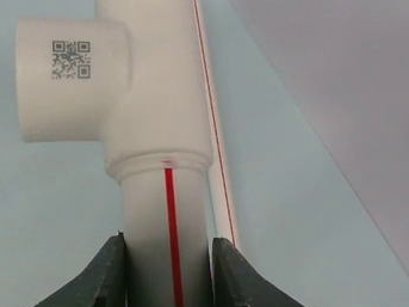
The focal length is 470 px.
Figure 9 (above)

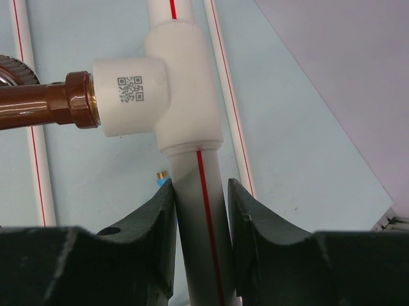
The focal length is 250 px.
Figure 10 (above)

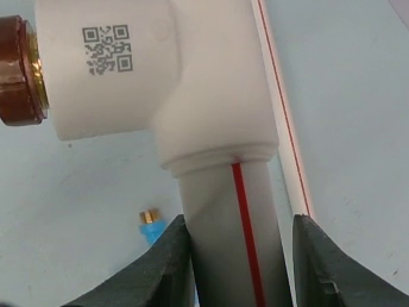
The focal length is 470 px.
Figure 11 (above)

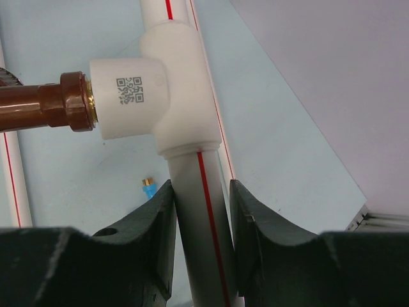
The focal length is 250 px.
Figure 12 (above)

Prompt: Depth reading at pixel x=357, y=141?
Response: about 61.3 centimeters

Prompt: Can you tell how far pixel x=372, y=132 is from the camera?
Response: about 56.6 centimeters

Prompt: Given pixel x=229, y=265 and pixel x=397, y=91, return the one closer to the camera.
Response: pixel x=229, y=265

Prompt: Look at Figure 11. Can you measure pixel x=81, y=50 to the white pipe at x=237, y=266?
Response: about 6.6 centimeters

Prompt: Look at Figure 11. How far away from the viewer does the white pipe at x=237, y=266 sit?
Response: about 11.8 centimeters

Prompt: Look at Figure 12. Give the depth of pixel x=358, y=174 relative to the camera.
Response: about 66.9 centimeters

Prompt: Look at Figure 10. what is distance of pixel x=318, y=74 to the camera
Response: about 60.2 centimeters

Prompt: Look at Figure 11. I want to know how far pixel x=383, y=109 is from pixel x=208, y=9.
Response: about 53.1 centimeters

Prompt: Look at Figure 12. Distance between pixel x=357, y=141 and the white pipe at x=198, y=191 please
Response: about 61.5 centimeters

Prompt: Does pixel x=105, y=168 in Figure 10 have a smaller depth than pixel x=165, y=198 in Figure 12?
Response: no

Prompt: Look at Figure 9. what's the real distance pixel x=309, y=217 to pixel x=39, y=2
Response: about 44.8 centimeters

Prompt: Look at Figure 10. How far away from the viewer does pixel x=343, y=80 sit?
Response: about 56.0 centimeters

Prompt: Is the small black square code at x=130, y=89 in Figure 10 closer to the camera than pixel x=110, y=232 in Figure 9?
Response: yes

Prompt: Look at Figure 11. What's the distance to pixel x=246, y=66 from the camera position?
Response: about 12.5 centimeters

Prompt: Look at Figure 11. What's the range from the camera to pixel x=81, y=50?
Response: about 11.7 centimeters

